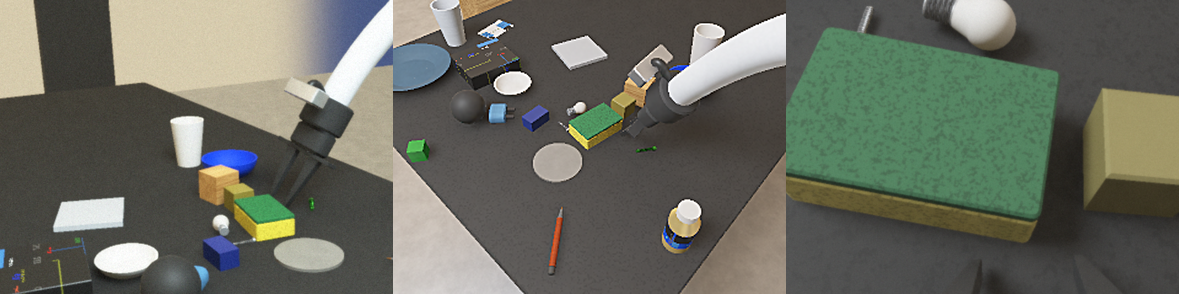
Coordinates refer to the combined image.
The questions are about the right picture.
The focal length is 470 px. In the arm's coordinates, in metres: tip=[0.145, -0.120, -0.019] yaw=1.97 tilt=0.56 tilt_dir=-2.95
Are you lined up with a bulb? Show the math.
Bulb: pixel (973, 17)
Where the gripper would land: (1025, 271)
Gap right in the picture ≈ -0.020 m
Gap up in the picture ≈ 0.101 m
Picture right, in the arm's axes = (cos(yaw), sin(yaw)) = (cos(1.97), sin(1.97)) = (-0.389, 0.921)
Picture up, in the arm's axes = (-sin(yaw), cos(yaw)) = (-0.921, -0.389)
Move = gap right × picture right + gap up × picture up = -0.020 × (-0.389, 0.921) + 0.101 × (-0.921, -0.389) = (-0.085, -0.058) m
New position = tip + move = (0.145, -0.120) + (-0.085, -0.058) = (0.060, -0.178) m
Length of the move = √((-0.085)² + (-0.058)²) = 0.103 m
Lined up (within 0.02 m)? 0.103 ≥ 0.02, so no
